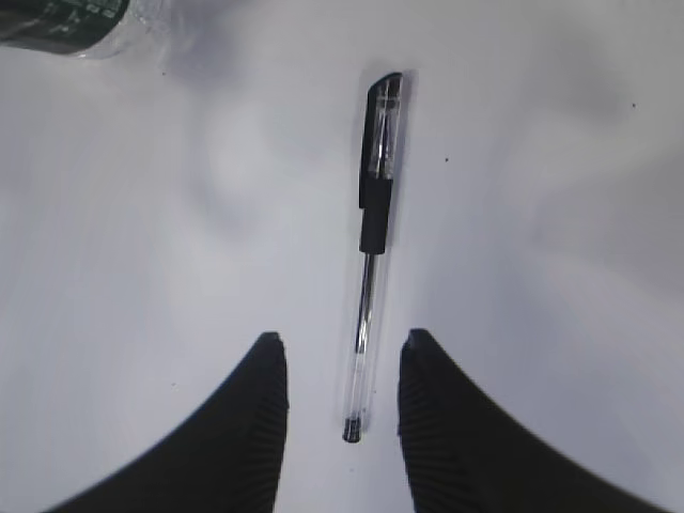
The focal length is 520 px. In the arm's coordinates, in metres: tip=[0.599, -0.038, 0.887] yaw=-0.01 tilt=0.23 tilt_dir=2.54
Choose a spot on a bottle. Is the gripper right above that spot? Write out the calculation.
Bottle: pixel (64, 21)
Where the gripper would land: (376, 236)
Error right in the image ≈ -0.099 m
Error up in the image ≈ 0.076 m
Image right, in the arm's axes = (cos(yaw), sin(yaw)) = (cos(-0.01), sin(-0.01)) = (1.000, -0.010)
Image up, in the arm's axes = (-sin(yaw), cos(yaw)) = (0.010, 1.000)
Move = error right × image right + error up × image up = -0.099 × (1.000, -0.010) + 0.076 × (0.010, 1.000) = (-0.098, 0.077) m
New position = tip + move = (0.599, -0.038) + (-0.098, 0.077) = (0.501, 0.039) m
Length of the move = √((-0.098)² + 0.077²) = 0.125 m
Lined up (within 0.02 m)? 0.125 ≥ 0.02, so no
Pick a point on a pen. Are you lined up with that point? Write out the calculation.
Pen: pixel (374, 214)
Where the gripper would land: (376, 236)
Error right in the image ≈ -0.001 m
Error up in the image ≈ 0.009 m
Image right, in the arm's axes = (cos(yaw), sin(yaw)) = (cos(-0.01), sin(-0.01)) = (1.000, -0.010)
Image up, in the arm's axes = (-sin(yaw), cos(yaw)) = (0.010, 1.000)
Move = error right × image right + error up × image up = -0.001 × (1.000, -0.010) + 0.009 × (0.010, 1.000) = (-0.001, 0.009) m
New position = tip + move = (0.599, -0.038) + (-0.001, 0.009) = (0.598, -0.029) m
Length of the move = √((-0.001)² + 0.009²) = 0.009 m
Lined up (within 0.02 m)? 0.009 < 0.02, so yes
